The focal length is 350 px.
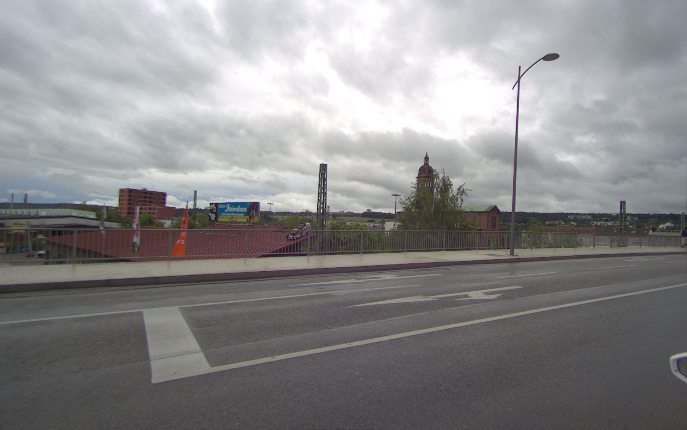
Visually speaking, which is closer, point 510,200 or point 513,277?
point 513,277

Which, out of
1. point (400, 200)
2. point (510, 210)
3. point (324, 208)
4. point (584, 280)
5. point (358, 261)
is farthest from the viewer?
point (400, 200)

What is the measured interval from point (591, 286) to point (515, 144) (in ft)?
38.1

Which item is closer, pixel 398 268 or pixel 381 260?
pixel 398 268

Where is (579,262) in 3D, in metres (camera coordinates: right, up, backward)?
(8.34, -1.54, -12.59)

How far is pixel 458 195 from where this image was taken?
27335mm

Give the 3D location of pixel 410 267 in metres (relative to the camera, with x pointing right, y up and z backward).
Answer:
(1.54, -1.14, -8.38)

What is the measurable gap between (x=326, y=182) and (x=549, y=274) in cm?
1528

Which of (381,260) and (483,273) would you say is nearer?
(483,273)

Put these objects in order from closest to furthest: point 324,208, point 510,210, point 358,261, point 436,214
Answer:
point 358,261 < point 510,210 < point 324,208 < point 436,214

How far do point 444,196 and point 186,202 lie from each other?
19.3 m

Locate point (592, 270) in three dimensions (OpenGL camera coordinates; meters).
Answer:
(6.86, -1.40, -9.82)

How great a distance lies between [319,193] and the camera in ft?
71.1

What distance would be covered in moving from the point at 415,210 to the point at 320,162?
11.6 metres

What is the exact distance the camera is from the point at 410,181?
3075cm

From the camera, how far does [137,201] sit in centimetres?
2878

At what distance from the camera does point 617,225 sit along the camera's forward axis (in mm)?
42941

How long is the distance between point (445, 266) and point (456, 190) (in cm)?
1911

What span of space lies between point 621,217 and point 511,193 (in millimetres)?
36719

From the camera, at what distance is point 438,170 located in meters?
27.8

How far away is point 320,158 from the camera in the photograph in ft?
71.9

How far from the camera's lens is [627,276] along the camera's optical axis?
8403 mm

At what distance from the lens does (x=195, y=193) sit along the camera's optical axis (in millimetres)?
73408
